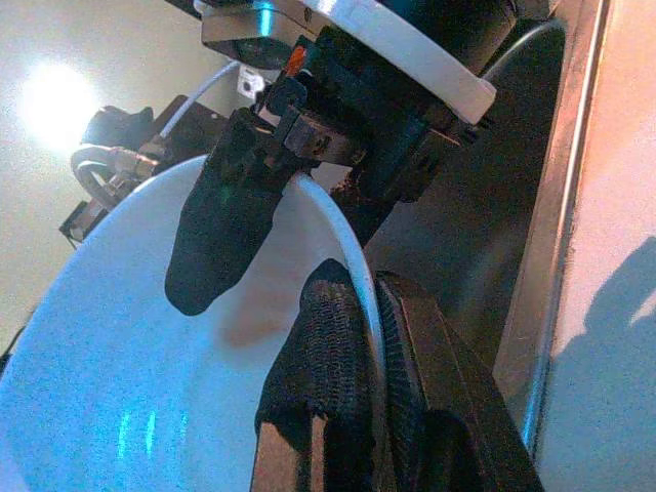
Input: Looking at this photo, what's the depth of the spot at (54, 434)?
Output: 14.9 centimetres
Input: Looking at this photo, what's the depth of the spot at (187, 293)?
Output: 14.0 centimetres
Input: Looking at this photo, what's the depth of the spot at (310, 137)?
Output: 10.1 centimetres
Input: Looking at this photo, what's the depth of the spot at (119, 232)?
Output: 15.5 centimetres
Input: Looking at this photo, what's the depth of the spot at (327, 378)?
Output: 6.3 centimetres
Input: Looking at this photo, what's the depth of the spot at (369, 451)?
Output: 6.1 centimetres
